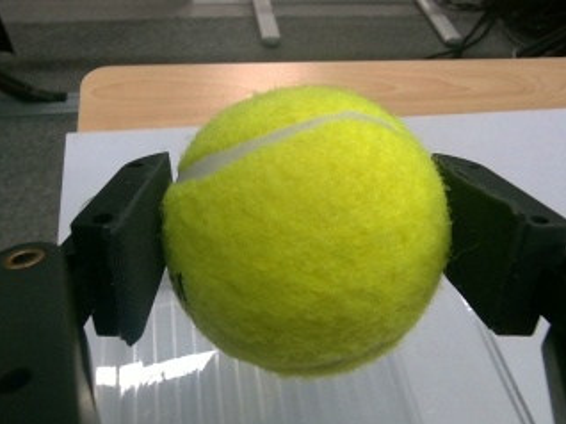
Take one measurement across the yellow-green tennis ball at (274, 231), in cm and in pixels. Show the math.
Physical size: about 6.6 cm
Edges: (164, 231), (449, 231)
Size in pixels = 449 - 164 = 285 px
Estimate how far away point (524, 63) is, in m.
0.44
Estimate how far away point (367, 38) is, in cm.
158.7
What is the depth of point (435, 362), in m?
0.22
